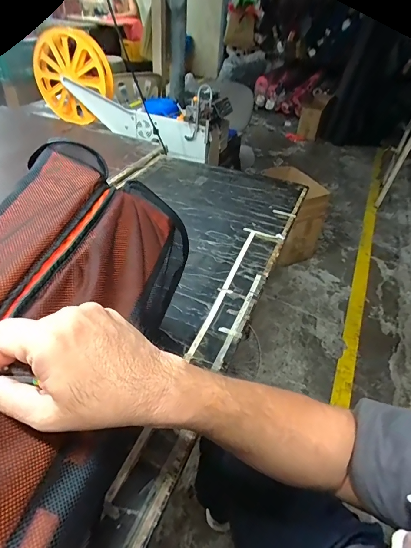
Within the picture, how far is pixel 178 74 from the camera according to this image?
2.530 meters

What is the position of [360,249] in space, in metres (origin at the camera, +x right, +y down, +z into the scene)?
(1.053, -0.164, 2.211)

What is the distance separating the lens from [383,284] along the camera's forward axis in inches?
73.86

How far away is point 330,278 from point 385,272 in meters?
0.348

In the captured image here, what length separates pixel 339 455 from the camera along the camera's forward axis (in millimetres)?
309

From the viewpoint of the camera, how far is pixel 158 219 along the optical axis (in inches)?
20.32

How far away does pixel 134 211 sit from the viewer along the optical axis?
1.562ft

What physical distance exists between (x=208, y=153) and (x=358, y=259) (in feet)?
4.112

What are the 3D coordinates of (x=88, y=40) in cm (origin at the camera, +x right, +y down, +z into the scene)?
(-49.9, -100.0, 139.6)

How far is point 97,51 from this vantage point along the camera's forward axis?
1.428 m

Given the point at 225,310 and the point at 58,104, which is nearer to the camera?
the point at 225,310

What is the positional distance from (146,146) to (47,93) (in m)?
0.662

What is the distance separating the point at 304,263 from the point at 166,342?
1516 millimetres

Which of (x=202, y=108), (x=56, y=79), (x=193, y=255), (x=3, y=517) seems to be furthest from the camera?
(x=56, y=79)

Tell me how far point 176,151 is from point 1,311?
1.319 metres

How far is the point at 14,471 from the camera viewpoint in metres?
0.274

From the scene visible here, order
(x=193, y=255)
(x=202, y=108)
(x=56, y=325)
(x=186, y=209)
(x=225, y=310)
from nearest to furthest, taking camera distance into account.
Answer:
(x=56, y=325)
(x=225, y=310)
(x=193, y=255)
(x=186, y=209)
(x=202, y=108)

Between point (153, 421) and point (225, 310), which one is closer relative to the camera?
point (153, 421)

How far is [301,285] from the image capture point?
1920 mm

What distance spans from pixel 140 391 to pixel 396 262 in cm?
222.4

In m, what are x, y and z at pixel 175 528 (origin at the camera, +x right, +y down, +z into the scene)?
(-0.094, 0.805, 1.030)

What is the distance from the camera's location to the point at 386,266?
80.11 inches

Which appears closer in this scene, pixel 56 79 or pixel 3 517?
pixel 3 517
